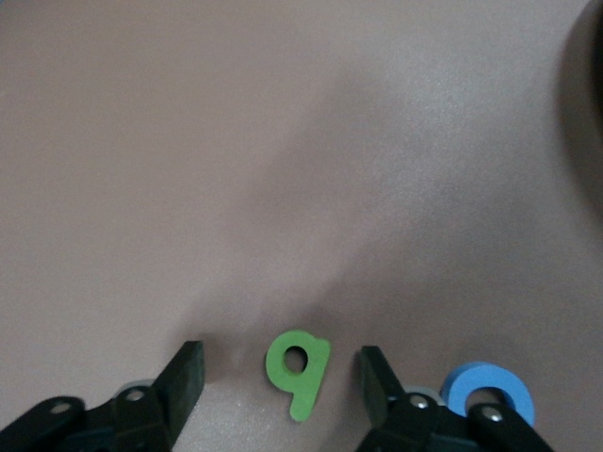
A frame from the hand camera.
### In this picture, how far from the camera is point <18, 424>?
It's roughly 96 mm from the lens.

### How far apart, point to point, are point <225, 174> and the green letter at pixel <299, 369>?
They're about 93 mm apart.

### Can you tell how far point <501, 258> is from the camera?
Somewhere near 154 mm.

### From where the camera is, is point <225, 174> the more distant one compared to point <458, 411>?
yes

